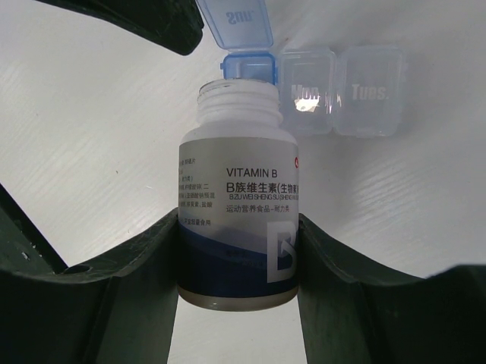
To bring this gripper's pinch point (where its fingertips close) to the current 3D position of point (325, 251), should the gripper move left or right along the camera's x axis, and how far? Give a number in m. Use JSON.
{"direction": "right", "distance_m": 0.028}

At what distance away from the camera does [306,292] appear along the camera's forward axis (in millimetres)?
107

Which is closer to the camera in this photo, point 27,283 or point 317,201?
point 27,283

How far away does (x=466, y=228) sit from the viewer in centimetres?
16.2

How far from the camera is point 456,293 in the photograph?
3.5 cm

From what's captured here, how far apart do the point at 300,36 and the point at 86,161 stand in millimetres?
172

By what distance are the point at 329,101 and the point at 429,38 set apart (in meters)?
0.057

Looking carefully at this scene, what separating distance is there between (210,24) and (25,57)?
0.530ft

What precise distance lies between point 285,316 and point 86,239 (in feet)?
0.565

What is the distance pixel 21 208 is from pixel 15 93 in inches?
4.05

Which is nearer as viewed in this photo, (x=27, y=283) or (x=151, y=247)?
(x=27, y=283)

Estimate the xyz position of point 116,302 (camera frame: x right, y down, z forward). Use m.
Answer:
(-0.030, 0.029, 0.070)

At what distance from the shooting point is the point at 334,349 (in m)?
0.075

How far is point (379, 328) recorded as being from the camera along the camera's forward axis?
5.5 centimetres

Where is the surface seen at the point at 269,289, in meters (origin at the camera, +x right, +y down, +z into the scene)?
(0.009, 0.037, 0.102)

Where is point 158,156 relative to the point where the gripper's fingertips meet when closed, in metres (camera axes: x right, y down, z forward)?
(-0.056, -0.035, 0.053)

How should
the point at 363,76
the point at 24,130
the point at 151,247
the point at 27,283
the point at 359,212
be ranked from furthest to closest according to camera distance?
the point at 24,130
the point at 359,212
the point at 363,76
the point at 151,247
the point at 27,283

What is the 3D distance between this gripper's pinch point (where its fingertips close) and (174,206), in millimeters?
77

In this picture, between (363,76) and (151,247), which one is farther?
(363,76)

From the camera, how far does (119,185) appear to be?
0.720ft

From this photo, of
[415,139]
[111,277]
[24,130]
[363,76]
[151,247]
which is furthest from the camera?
[24,130]

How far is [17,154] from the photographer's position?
0.240 m

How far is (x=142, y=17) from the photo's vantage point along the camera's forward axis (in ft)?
0.301

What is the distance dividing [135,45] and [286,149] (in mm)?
132

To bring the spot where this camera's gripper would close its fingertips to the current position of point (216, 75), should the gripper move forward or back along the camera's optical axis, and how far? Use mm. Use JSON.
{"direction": "forward", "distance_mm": 25}

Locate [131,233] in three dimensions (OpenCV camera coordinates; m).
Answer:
(-0.087, 0.040, 0.230)

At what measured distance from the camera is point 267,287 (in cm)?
10.2
